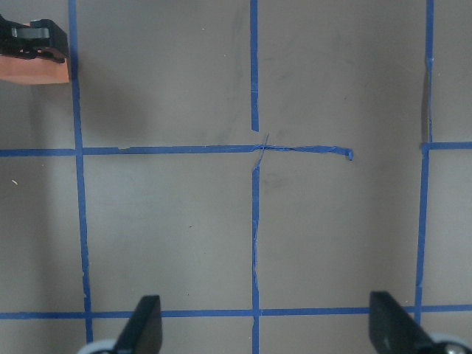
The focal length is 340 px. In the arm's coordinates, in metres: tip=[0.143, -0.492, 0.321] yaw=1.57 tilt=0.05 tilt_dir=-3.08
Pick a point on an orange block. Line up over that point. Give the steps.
Orange block: pixel (33, 71)
Where the gripper would land: (247, 208)
Error right in the image ≈ -0.256 m
Error up in the image ≈ 0.177 m
Image right, in the arm's axes = (cos(yaw), sin(yaw)) = (cos(1.57), sin(1.57)) = (0.001, 1.000)
Image up, in the arm's axes = (-sin(yaw), cos(yaw)) = (-1.000, 0.001)
Move = error right × image right + error up × image up = -0.256 × (0.001, 1.000) + 0.177 × (-1.000, 0.001) = (-0.177, -0.256) m
Target = tip + move = (0.143, -0.492) + (-0.177, -0.256) = (-0.034, -0.748) m
Length of the move = √((-0.177)² + (-0.256)²) = 0.311 m
Lined up already (within 0.02 m)? 0.311 ≥ 0.02, so no
